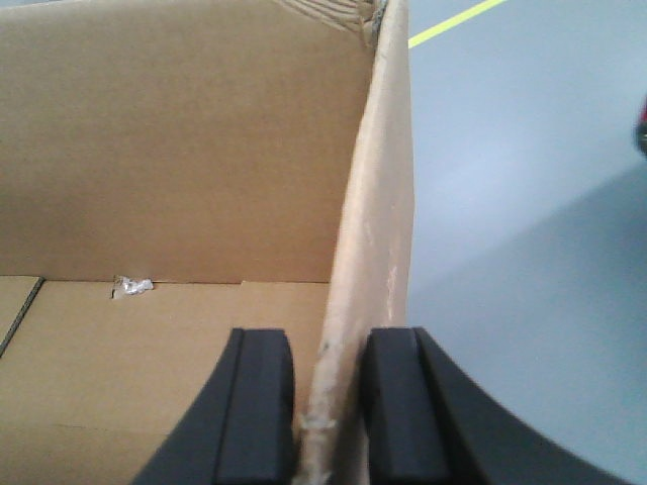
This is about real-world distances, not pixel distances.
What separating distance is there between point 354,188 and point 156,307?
0.299 meters

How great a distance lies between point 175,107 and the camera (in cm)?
26.4

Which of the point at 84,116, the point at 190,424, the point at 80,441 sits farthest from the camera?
the point at 80,441

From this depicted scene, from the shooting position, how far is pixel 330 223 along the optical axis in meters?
0.318

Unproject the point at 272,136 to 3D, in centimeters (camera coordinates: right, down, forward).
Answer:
(-2.6, -4.8, 27.0)

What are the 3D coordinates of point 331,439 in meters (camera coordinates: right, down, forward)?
(0.002, 0.037, 0.089)

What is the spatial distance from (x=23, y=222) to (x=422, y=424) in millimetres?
363

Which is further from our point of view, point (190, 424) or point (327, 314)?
point (327, 314)

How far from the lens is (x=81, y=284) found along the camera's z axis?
0.417 metres

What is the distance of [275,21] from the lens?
21.4 cm

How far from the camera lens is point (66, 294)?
1.353ft

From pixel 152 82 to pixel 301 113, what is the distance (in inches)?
3.02

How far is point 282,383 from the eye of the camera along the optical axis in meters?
0.089

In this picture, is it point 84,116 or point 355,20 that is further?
point 84,116

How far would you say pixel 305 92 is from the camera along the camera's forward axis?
9.58 inches

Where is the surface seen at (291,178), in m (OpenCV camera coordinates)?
(-0.017, -0.028, 0.293)

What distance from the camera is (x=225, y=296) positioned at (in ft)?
1.246

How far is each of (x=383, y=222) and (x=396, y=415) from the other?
0.075 meters

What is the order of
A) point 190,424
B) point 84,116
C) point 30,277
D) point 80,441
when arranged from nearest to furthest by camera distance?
1. point 190,424
2. point 84,116
3. point 80,441
4. point 30,277

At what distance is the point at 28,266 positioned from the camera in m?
0.408

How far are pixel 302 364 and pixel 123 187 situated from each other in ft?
0.523

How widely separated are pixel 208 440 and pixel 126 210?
288 mm

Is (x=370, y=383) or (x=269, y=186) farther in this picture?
(x=269, y=186)
